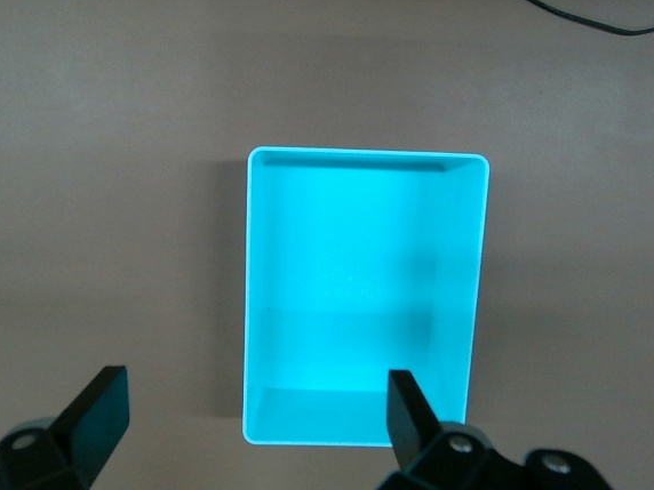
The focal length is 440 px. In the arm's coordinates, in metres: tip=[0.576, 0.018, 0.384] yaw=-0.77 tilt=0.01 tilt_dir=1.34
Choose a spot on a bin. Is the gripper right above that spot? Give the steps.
Bin: pixel (363, 296)
Going straight down, the gripper lands at: (281, 232)
Error right in the image ≈ 0.102 m
Error up in the image ≈ -0.084 m
Image right, in the arm's axes = (cos(yaw), sin(yaw)) = (cos(-0.77), sin(-0.77)) = (0.718, -0.696)
Image up, in the arm's axes = (-sin(yaw), cos(yaw)) = (0.696, 0.718)
Move = error right × image right + error up × image up = 0.102 × (0.718, -0.696) + (-0.084) × (0.696, 0.718) = (0.015, -0.131) m
Goal = tip + move = (0.576, 0.018) + (0.015, -0.131) = (0.591, -0.113) m
Distance to move = √(0.015² + (-0.131)²) = 0.132 m
Lined up (within 0.02 m)? 0.132 ≥ 0.02, so no
